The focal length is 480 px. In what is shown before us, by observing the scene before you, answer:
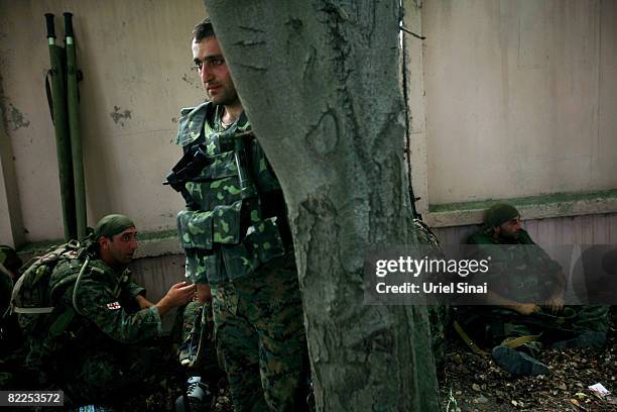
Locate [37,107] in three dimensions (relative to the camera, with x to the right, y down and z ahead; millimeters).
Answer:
(-1944, -706, 3439)

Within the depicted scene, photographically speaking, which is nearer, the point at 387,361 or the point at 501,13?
the point at 387,361

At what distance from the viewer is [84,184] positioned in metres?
3.38

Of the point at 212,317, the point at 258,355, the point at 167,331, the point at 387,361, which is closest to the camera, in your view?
the point at 387,361

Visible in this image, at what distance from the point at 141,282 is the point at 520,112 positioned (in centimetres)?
322

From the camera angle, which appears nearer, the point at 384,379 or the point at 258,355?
the point at 384,379

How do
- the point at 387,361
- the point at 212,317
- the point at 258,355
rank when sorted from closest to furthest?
the point at 387,361 → the point at 258,355 → the point at 212,317

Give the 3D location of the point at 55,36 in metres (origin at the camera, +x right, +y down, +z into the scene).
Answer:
(-1.75, -1.17, 3.32)

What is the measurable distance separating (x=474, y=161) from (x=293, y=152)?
3162 millimetres

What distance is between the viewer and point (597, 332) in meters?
3.32

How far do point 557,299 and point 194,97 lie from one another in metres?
3.02

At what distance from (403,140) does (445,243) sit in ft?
9.55

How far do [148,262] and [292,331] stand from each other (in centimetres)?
203

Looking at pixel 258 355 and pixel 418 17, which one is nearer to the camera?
pixel 258 355

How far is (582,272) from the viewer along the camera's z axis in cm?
388

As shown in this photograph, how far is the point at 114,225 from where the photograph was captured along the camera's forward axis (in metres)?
2.85

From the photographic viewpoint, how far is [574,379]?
2.97 meters

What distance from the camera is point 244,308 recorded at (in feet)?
6.15

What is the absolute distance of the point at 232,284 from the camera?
1884 millimetres

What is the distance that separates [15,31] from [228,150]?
2.56 metres

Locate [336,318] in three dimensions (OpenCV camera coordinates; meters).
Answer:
(0.06, 0.25, 1.05)

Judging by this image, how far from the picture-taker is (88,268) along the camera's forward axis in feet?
8.62

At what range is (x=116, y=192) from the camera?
3562mm
